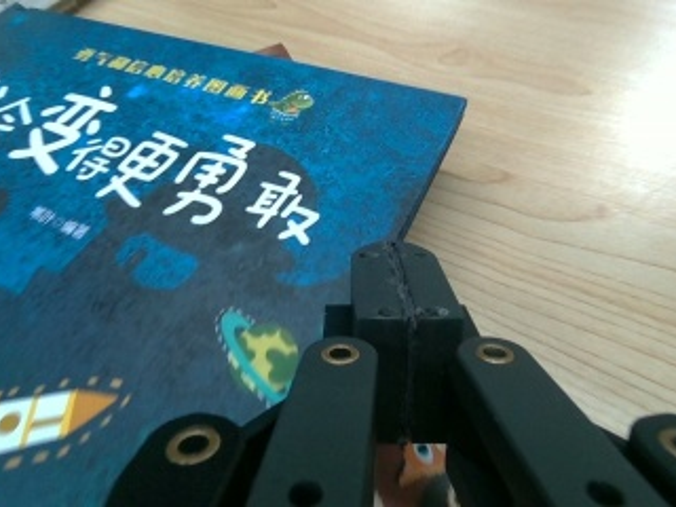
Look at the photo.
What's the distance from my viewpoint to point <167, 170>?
Around 15.6 cm.
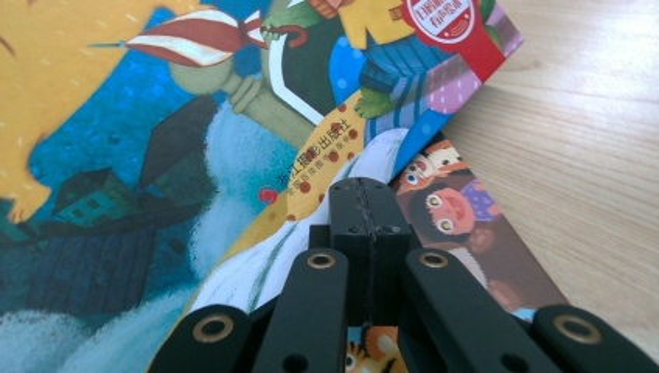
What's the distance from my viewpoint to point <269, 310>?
Around 6.7 cm.
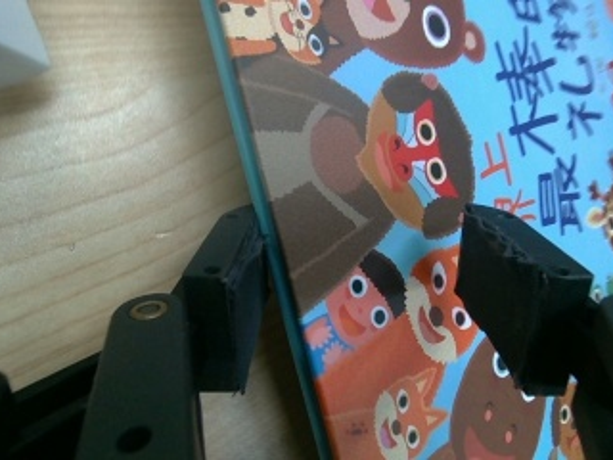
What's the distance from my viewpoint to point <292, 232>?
Around 9.0 cm.
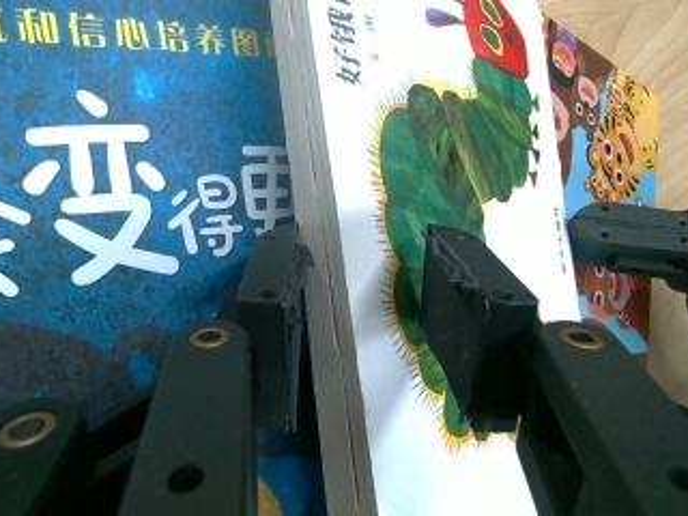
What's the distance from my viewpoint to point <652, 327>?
Around 27.9 cm.
